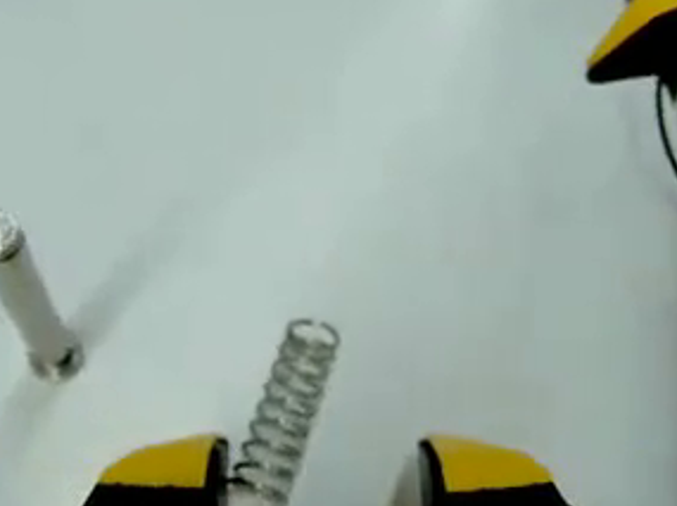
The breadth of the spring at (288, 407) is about 0.7 inches.
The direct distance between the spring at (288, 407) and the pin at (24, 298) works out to 2.9 inches.
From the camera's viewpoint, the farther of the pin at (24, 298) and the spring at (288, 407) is the spring.
